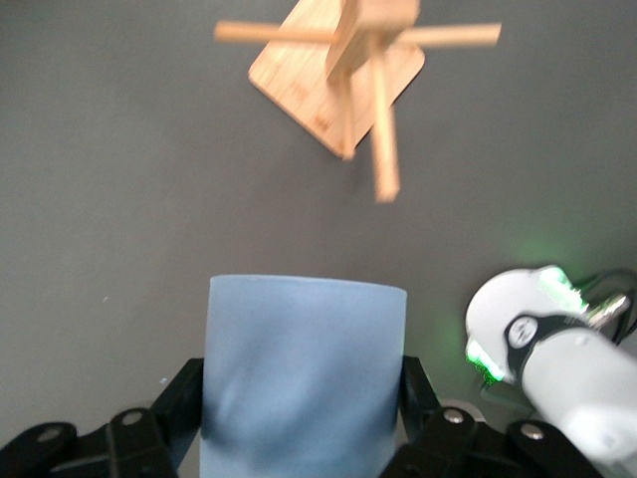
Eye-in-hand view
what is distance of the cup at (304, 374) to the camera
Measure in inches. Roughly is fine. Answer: 5 inches.
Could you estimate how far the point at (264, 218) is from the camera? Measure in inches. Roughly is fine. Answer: 21 inches or so.
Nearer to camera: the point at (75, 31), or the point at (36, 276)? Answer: I'd say the point at (75, 31).
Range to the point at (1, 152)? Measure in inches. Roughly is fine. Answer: 19 inches.
